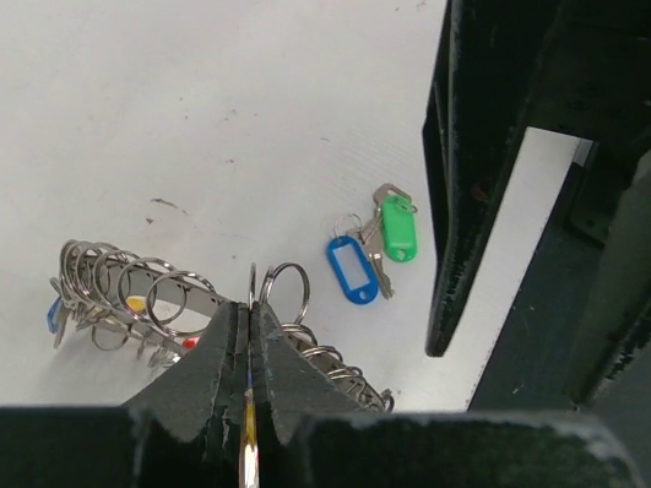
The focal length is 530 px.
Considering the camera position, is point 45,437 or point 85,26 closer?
point 45,437

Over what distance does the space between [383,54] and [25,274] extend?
1.047 ft

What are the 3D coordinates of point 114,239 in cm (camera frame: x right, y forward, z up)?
(-13.5, 32.8, 0.3)

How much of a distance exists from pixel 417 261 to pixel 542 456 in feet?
1.133

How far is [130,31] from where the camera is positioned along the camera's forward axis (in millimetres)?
397

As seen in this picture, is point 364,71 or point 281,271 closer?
point 281,271

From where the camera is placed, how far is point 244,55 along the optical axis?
1.353ft

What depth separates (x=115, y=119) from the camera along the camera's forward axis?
0.363m

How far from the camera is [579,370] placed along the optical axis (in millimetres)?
147

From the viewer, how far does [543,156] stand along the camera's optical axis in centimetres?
44.5

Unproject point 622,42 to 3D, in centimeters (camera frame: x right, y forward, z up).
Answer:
(6.8, 13.3, 4.7)

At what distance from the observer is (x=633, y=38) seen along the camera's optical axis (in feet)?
0.430

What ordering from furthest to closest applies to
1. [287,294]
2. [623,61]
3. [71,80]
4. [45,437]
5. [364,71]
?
[364,71] > [71,80] > [287,294] > [623,61] > [45,437]

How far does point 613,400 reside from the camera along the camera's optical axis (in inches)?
14.68

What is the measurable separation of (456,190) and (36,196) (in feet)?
0.963

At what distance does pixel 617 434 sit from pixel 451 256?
297 mm

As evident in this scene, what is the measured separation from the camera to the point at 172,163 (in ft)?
1.179

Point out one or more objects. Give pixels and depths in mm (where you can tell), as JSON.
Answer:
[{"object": "blue tag", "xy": [352, 271], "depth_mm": 357}, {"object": "keyring", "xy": [134, 299]}, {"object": "green tag", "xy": [399, 228], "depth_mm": 376}]
